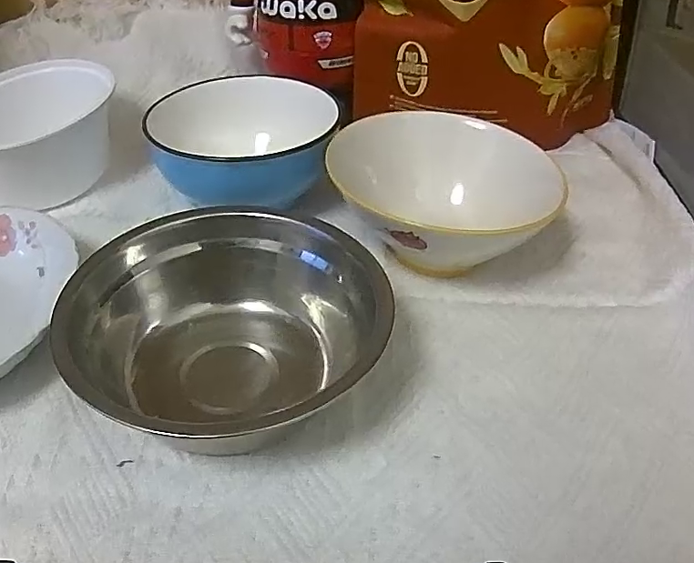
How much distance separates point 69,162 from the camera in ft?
1.592

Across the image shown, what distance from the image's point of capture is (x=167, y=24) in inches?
24.56

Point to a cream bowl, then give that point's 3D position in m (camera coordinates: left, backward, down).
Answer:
[444, 194], at (-0.071, -0.489, -0.064)

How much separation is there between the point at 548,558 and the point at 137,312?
0.261 m

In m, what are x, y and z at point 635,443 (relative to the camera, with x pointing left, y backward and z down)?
(-0.163, -0.348, 0.083)

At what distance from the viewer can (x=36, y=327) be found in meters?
0.386

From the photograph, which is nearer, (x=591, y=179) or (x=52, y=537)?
(x=52, y=537)

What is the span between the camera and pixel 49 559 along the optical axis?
0.277 meters

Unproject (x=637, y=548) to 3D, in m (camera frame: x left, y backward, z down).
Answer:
(-0.149, -0.298, 0.125)

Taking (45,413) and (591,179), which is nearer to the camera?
(45,413)

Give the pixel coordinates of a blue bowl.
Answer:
[240,153]

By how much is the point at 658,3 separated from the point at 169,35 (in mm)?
465

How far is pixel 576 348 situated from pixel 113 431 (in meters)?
0.276

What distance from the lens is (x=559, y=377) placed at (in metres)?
0.384

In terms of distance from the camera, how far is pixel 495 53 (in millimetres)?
523

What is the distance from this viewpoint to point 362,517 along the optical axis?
12.16 inches

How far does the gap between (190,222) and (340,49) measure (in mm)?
239

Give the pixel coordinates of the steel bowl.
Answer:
(222, 326)

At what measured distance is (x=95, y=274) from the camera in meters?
0.360

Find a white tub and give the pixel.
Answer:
[31, 130]

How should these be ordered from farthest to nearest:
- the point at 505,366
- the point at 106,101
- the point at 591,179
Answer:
the point at 591,179
the point at 106,101
the point at 505,366

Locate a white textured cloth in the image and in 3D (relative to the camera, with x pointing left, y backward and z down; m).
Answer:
(467,448), at (-0.064, -0.343, 0.085)
